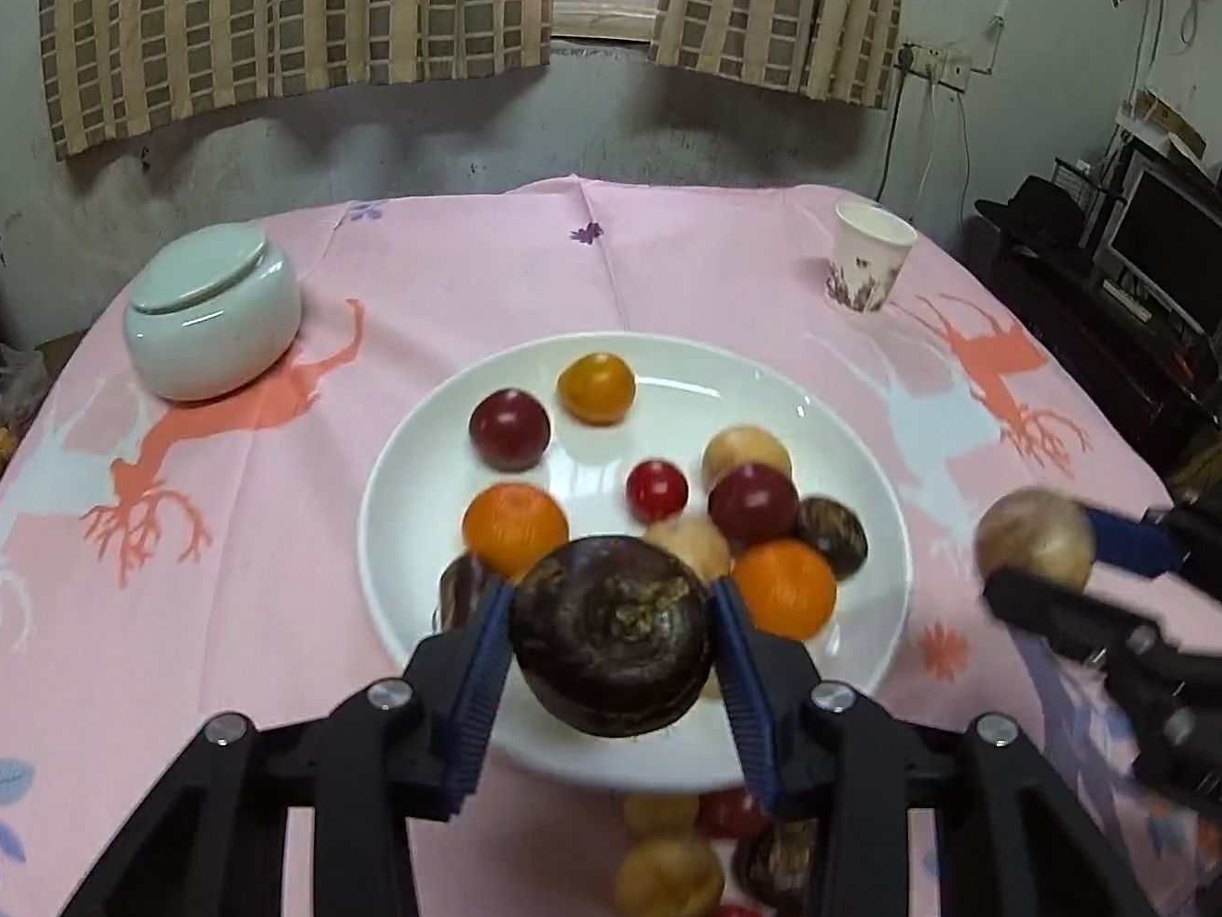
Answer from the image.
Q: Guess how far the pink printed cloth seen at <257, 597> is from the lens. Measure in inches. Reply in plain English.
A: It's about 8.8 in away.
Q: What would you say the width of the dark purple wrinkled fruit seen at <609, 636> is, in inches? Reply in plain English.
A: Around 1.5 in across.
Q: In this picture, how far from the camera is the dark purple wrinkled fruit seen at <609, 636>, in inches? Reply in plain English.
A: I'd say 4.0 in.
